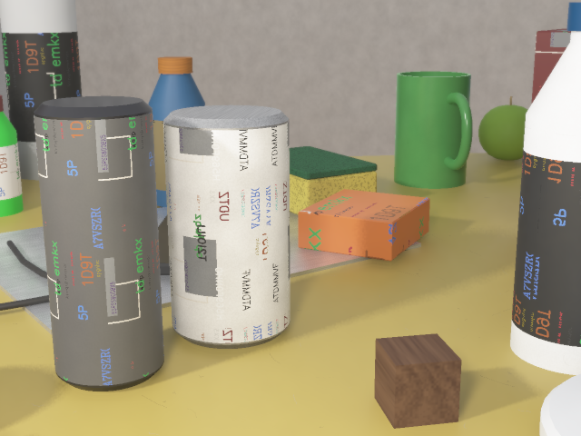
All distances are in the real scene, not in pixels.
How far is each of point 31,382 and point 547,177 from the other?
0.267 meters

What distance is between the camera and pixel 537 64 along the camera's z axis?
640 mm

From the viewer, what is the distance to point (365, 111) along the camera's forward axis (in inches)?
138.43

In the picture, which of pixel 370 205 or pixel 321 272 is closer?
pixel 321 272

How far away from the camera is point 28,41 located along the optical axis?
0.816 meters

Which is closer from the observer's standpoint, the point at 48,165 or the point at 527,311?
the point at 48,165

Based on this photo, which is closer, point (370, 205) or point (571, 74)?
point (571, 74)

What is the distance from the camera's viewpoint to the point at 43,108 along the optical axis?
359mm

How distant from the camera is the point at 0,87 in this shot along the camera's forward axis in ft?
7.566

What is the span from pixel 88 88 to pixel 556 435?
4.418 m

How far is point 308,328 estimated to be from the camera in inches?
18.08

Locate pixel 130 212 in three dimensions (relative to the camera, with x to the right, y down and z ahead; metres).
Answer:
(-0.072, -0.003, 0.366)

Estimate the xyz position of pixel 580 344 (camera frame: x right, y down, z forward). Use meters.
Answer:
(0.141, 0.061, 0.395)

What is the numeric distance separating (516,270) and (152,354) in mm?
189

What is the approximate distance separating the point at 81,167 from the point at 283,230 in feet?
0.394

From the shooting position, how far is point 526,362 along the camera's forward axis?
41.4cm

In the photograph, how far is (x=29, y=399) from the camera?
37.8cm
